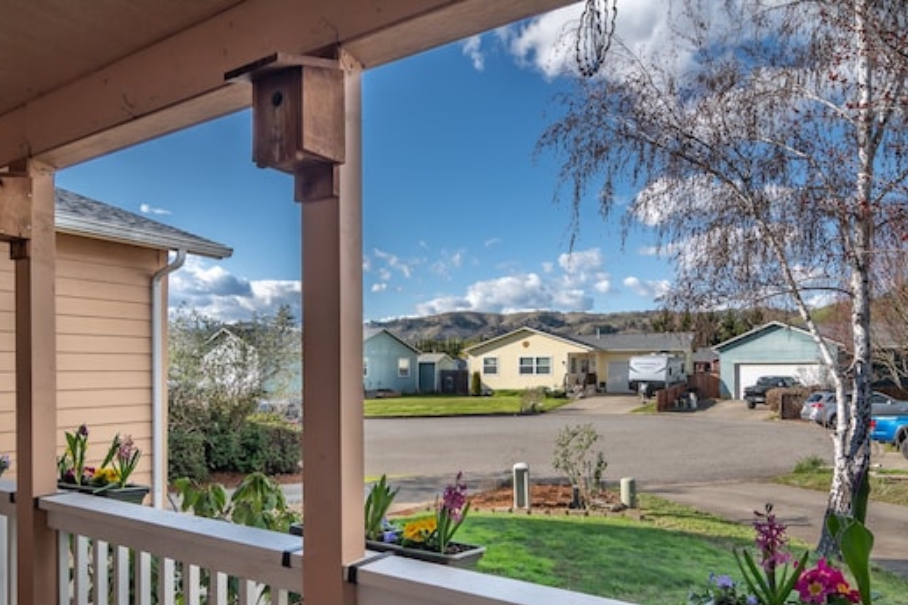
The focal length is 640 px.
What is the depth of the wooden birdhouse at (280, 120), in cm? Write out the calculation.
Edge pixels: (285, 54), (285, 172)
Physical size ≈ 26.3 cm
Size in pixels = 172 - 54 = 118 px
Distance = focal length × physical size / size in pixels = 640 × 26.3 / 118 = 142.6 cm
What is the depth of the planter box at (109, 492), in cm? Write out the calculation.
Edge pixels: (60, 481), (148, 495)
Physical size ≈ 34.5 cm
Size in pixels = √((148 - 60)² + (495 - 481)²) = 89 px
Distance = focal length × physical size / size in pixels = 640 × 34.5 / 89 = 248.1 cm
